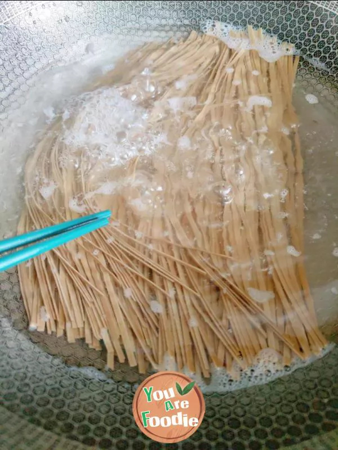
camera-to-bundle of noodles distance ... 39.5 cm
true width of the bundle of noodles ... 17.9 cm
